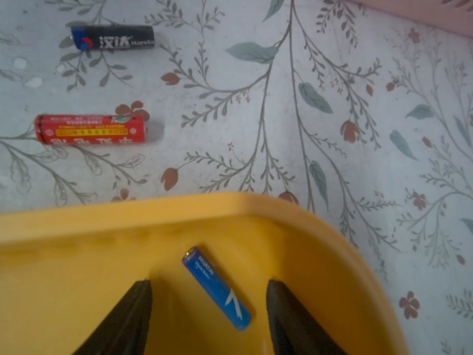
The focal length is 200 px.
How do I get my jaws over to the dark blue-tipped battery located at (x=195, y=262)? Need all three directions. It's 0.007 m left, 0.009 m up and 0.010 m forward.
